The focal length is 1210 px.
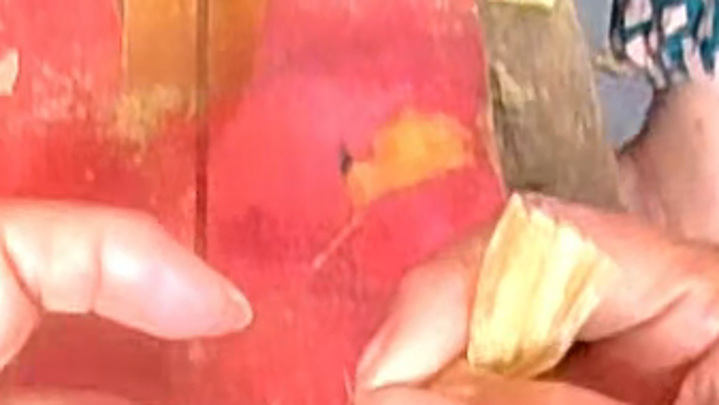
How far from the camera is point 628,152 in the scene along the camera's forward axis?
814mm

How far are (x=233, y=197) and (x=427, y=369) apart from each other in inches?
4.55

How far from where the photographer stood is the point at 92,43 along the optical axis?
0.319 meters

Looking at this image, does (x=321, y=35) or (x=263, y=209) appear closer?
(x=263, y=209)

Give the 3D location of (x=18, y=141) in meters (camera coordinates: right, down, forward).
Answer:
(-0.087, -0.016, 0.300)

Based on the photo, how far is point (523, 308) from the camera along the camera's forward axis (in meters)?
0.195

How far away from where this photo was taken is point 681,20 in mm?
750

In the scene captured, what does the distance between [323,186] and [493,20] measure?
0.089 meters

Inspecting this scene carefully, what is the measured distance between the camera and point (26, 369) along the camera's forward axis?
26.0 centimetres

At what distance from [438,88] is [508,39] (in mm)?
40

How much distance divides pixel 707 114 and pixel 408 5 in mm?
462

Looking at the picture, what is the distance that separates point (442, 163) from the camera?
320 millimetres

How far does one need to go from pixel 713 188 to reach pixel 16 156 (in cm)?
56.3

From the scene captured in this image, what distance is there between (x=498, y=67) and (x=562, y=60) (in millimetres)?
19

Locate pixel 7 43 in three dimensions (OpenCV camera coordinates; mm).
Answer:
(-94, -43, 315)

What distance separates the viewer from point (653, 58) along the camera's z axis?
2.541ft

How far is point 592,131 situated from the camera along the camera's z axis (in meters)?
0.347

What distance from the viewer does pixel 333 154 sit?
313mm

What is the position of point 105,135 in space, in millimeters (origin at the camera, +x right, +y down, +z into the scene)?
(-65, -17, 304)
